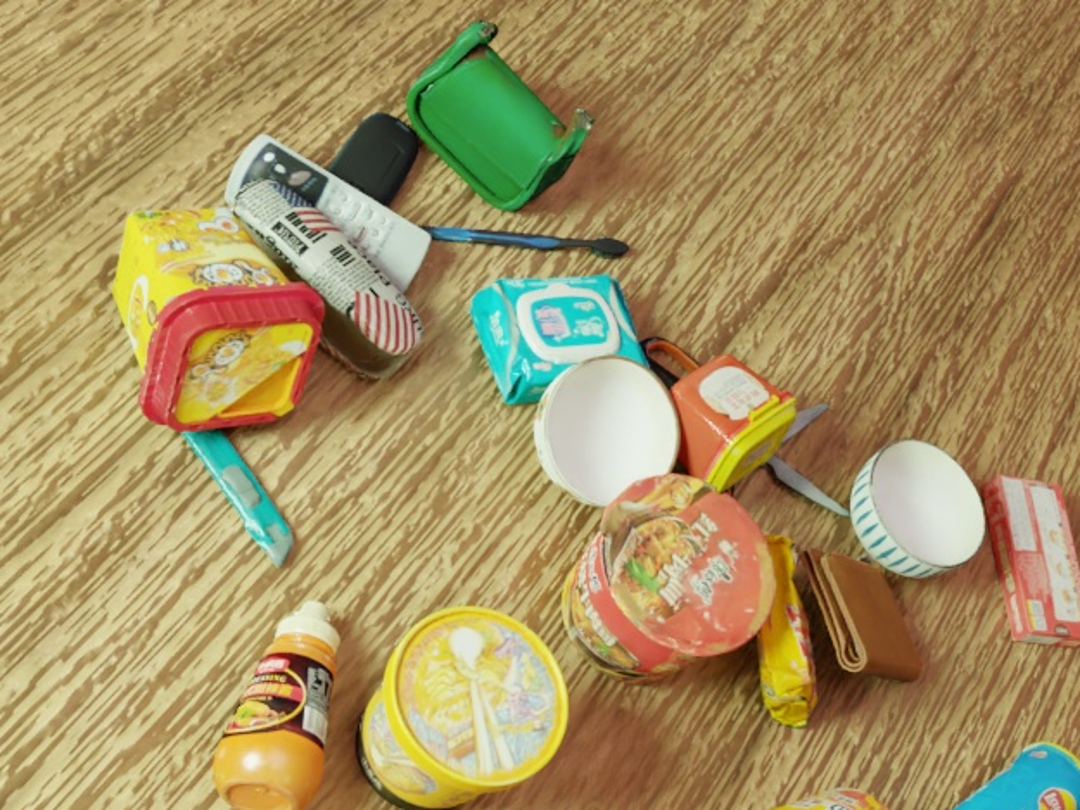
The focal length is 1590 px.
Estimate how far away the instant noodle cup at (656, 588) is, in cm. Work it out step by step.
Edge pixels: (564, 592), (776, 591)
Actual span ≈ 15.3 cm
Apparent span = √((776 − 564)² + (592 − 591)²) = 212 px
Depth = focal length × actual span ÷ apparent span = 1590 × 15.3 ÷ 212 = 114.8 cm
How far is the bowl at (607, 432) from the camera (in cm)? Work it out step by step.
Edge pixels: (604, 357), (604, 507)
Actual span ≈ 11.3 cm
Apparent span = 507 − 357 = 150 px
Depth = focal length × actual span ÷ apparent span = 1590 × 11.3 ÷ 150 = 119.8 cm
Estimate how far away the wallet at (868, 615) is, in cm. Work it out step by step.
Edge pixels: (801, 553), (916, 678)
Actual span ≈ 13.3 cm
Apparent span = √((916 − 801)² + (678 − 553)²) = 170 px
Depth = focal length × actual span ÷ apparent span = 1590 × 13.3 ÷ 170 = 124.4 cm
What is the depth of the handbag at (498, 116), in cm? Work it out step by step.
Edge pixels: (432, 62), (558, 181)
Actual span ≈ 13.6 cm
Apparent span = √((558 − 432)² + (181 − 62)²) = 173 px
Depth = focal length × actual span ÷ apparent span = 1590 × 13.6 ÷ 173 = 125.0 cm
